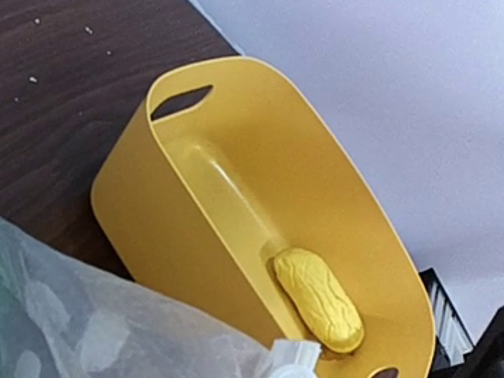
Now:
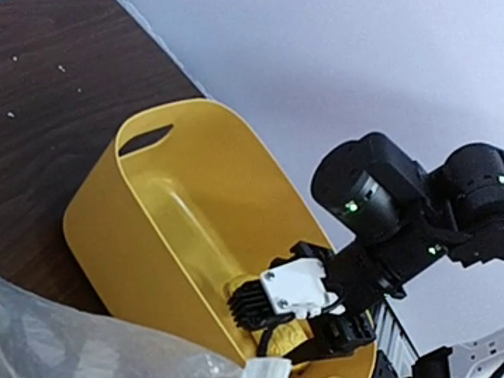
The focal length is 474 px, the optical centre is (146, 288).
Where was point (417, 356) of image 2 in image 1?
[469, 339]
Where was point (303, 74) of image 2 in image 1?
[349, 35]
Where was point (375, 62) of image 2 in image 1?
[426, 23]
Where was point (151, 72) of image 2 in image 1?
[186, 34]
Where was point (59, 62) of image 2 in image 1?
[86, 24]
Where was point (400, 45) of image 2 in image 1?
[453, 5]
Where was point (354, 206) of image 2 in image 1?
moved
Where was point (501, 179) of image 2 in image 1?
moved
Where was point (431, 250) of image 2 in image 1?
moved
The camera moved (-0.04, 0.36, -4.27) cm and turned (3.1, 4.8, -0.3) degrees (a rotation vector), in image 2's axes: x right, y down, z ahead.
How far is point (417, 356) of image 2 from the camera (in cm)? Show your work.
Same point in image 1: (469, 339)
Lens distortion: too large to triangulate
Depth by eye ≈ 78.2 cm
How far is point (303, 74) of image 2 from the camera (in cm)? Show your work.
Same point in image 1: (349, 35)
Lens distortion: too large to triangulate
Depth by eye ≈ 61.5 cm
